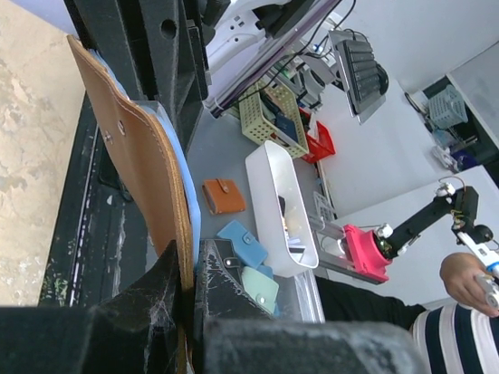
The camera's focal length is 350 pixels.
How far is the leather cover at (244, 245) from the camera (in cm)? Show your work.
Physical size ≈ 10.5 cm
Opposite edges: (225, 226), (262, 262)
Size in the image = √((262 − 225)² + (262 − 226)²) = 52 px
Depth = focal length × physical size ÷ size in the image = 350 × 10.5 ÷ 52 = 70.7 cm
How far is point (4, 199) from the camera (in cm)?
48.1
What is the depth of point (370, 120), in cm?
300.8
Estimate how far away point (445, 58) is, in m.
2.738
